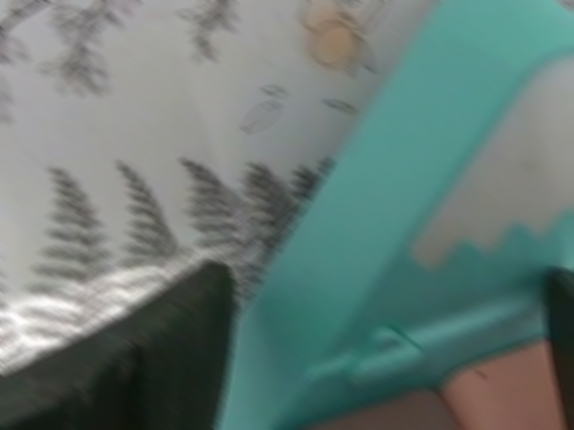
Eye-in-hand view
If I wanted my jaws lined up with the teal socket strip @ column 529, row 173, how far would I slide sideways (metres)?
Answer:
That's 0.026 metres right.
